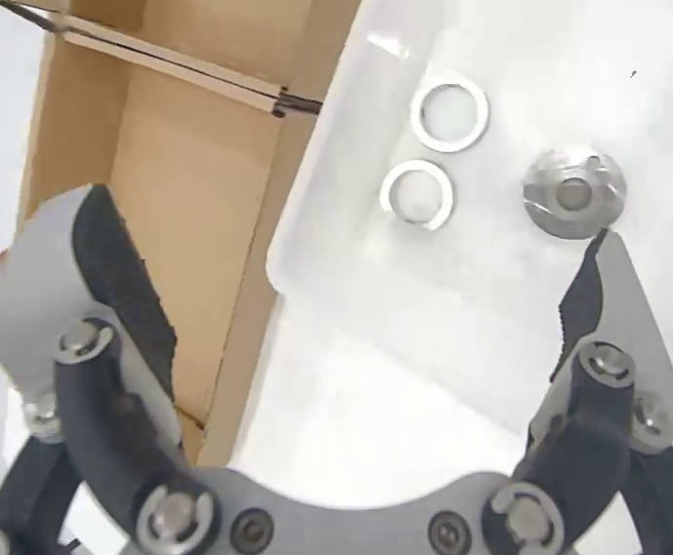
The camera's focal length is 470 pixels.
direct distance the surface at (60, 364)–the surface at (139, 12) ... 0.40 metres
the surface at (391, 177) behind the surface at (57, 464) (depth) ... 0.22 metres
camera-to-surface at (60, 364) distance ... 0.08 metres
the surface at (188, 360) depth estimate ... 0.43 metres
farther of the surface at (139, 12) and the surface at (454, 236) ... The surface at (139, 12)
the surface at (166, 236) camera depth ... 0.42 metres
